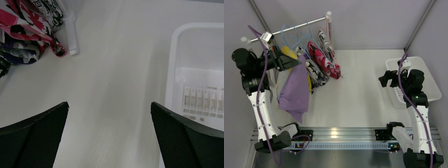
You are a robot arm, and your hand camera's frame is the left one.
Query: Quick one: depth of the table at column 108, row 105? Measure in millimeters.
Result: Maybe 407 millimeters.
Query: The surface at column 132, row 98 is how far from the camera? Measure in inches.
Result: About 15.8 inches from the camera.
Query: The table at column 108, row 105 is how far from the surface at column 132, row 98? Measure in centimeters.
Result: ~7.1 centimeters
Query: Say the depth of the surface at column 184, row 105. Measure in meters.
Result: It's about 0.354 meters away.
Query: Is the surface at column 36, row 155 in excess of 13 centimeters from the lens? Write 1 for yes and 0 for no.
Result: 0
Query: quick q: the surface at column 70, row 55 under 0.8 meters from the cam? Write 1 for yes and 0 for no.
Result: 1
